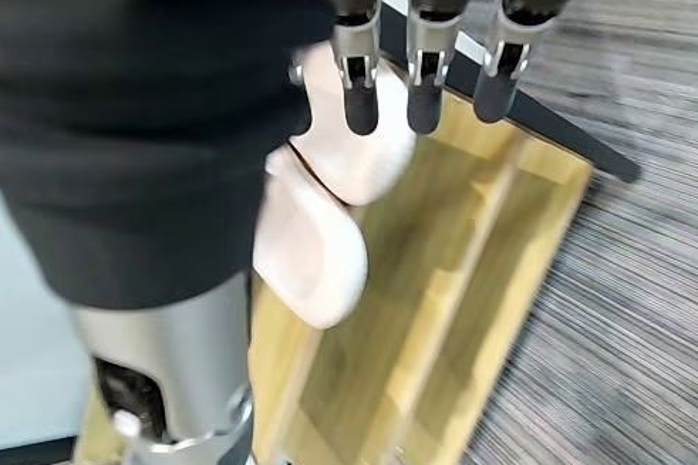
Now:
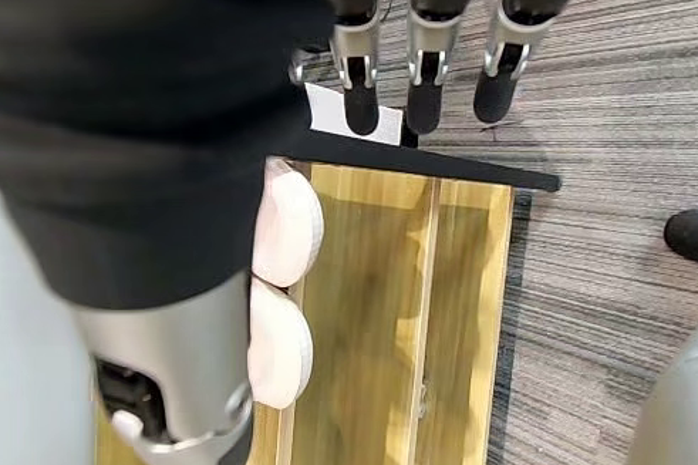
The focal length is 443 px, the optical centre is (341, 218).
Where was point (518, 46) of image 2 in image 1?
on the gripper
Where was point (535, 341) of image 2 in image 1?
[557, 329]
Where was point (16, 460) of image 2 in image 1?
[34, 299]
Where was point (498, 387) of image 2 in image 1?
[506, 362]
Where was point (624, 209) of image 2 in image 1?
out of view
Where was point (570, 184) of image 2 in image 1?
[651, 179]
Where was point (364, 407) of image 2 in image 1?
[375, 343]
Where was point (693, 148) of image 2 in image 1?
out of view
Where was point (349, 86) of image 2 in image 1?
on the gripper
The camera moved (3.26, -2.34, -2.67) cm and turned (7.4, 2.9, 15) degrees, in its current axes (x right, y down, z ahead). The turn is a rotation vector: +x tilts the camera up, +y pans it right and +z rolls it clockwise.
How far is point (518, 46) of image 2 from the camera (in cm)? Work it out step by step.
In image 1: it moves with the camera, so can't triangulate
Depth ≈ 13.6 cm
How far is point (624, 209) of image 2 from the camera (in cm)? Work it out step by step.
In image 1: out of view, so can't triangulate
Depth ≈ 58.1 cm
